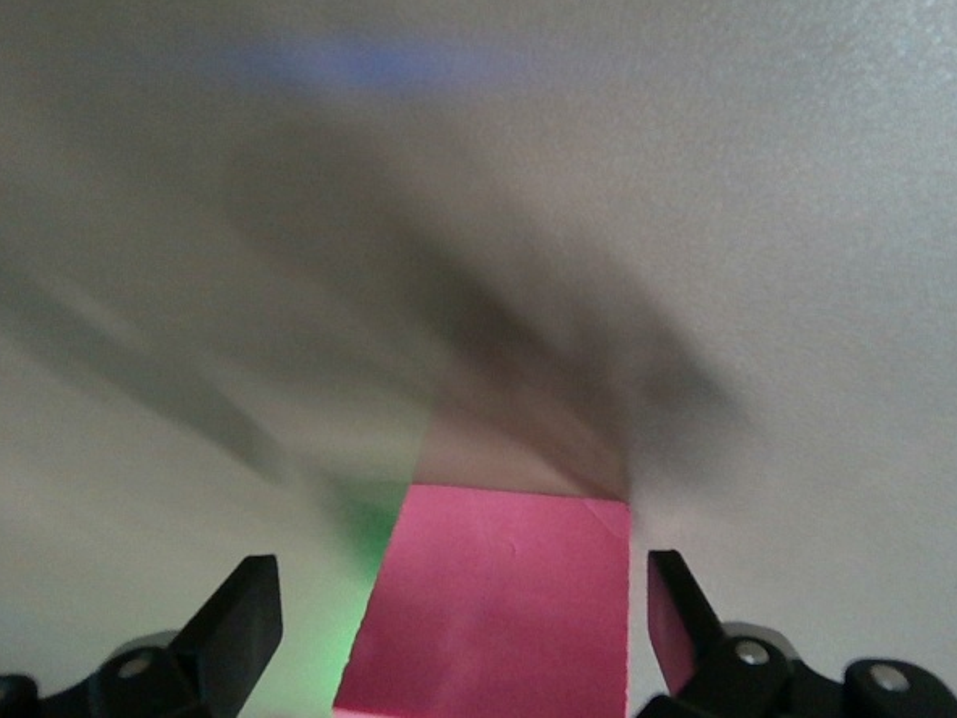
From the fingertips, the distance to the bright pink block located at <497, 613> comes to 2.9 cm.
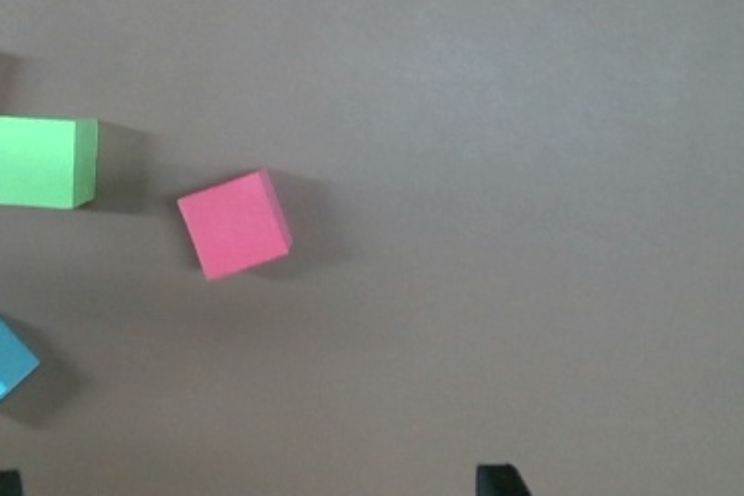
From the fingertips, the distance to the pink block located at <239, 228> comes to 35.7 cm.
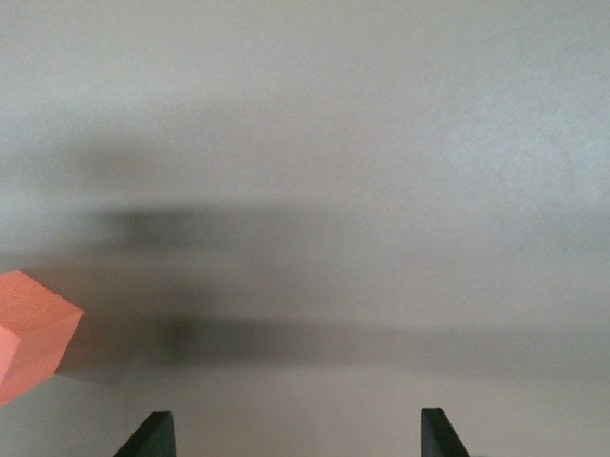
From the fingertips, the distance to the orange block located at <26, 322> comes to 21.5 cm.
